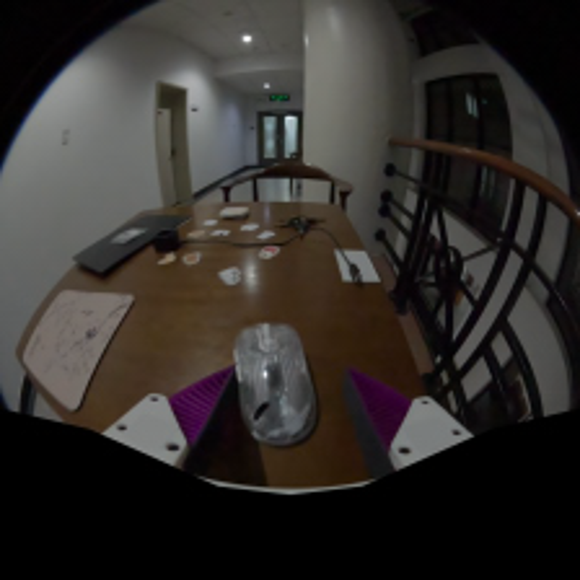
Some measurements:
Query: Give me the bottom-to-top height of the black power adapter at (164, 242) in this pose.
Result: 3.1 cm.
